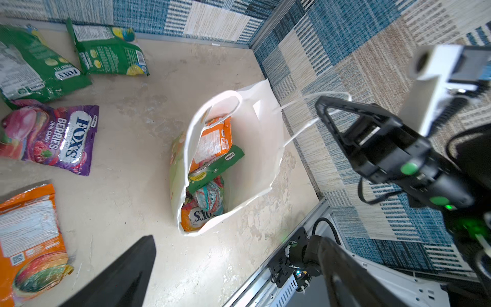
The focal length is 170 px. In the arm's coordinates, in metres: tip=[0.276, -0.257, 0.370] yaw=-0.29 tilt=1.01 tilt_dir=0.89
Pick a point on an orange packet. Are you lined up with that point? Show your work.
Orange packet: pixel (34, 266)
Spot straight below the gripper: (147, 238)
Gap right in the image ≈ -0.152 m
Gap up in the image ≈ -0.035 m
Image right, in the arm's axes = (cos(yaw), sin(yaw)) = (cos(-0.29), sin(-0.29)) = (0.958, -0.286)
Image up, in the arm's axes = (-sin(yaw), cos(yaw)) = (0.286, 0.958)
Move = gap right × image right + gap up × image up = -0.152 × (0.958, -0.286) + (-0.035) × (0.286, 0.958) = (-0.156, 0.010) m
New position = tip + move = (0.276, -0.257) + (-0.156, 0.010) = (0.120, -0.247) m
Length of the move = √((-0.156)² + 0.010²) = 0.156 m
Lined up (within 0.02 m)? 0.156 ≥ 0.02, so no
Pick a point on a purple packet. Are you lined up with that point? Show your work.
Purple packet: pixel (48, 136)
Spot straight below the gripper: (147, 238)
Gap right in the image ≈ -0.193 m
Gap up in the image ≈ 0.150 m
Image right, in the arm's axes = (cos(yaw), sin(yaw)) = (cos(-0.29), sin(-0.29)) = (0.958, -0.286)
Image up, in the arm's axes = (-sin(yaw), cos(yaw)) = (0.286, 0.958)
Move = gap right × image right + gap up × image up = -0.193 × (0.958, -0.286) + 0.150 × (0.286, 0.958) = (-0.142, 0.199) m
New position = tip + move = (0.276, -0.257) + (-0.142, 0.199) = (0.134, -0.058) m
Length of the move = √((-0.142)² + 0.199²) = 0.244 m
Lined up (within 0.02 m)? 0.244 ≥ 0.02, so no
